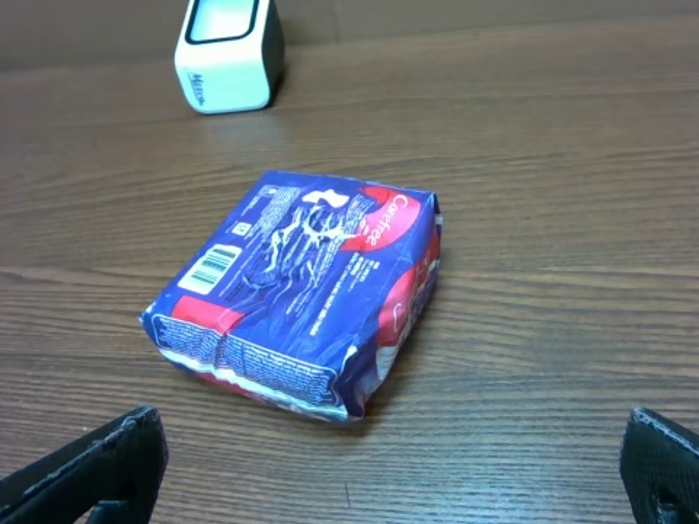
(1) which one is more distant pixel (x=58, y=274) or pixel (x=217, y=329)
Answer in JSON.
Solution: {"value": "pixel (x=58, y=274)"}
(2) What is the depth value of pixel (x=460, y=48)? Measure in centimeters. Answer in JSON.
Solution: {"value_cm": 50.7}
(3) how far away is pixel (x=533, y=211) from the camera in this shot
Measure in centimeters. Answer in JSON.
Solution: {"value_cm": 31.4}
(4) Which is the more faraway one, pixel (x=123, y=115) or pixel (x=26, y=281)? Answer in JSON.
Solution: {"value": "pixel (x=123, y=115)"}
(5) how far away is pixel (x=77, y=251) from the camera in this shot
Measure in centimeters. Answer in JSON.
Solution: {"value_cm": 38.2}
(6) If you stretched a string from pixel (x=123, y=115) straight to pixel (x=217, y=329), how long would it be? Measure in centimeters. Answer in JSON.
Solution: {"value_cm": 41.3}
